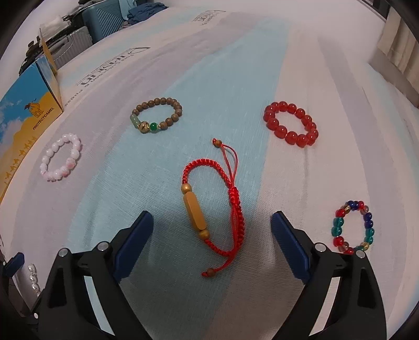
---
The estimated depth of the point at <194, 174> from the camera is 13cm.
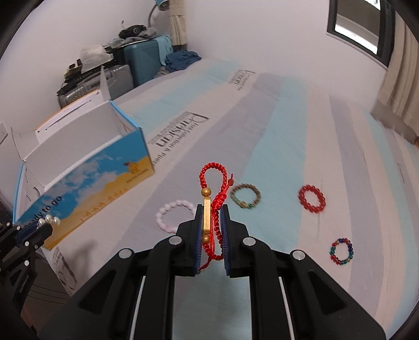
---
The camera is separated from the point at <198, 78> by 79cm.
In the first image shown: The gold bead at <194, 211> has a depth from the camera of 11cm.
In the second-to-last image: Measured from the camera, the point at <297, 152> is 16cm away.
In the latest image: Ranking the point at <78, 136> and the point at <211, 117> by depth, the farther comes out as the point at <211, 117>.
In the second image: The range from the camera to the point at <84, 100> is 45cm.
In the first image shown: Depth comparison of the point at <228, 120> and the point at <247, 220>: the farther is the point at <228, 120>.
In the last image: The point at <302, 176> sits 37cm from the camera.
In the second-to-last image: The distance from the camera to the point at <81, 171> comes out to 13cm.
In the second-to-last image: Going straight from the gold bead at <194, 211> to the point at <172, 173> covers 4cm.
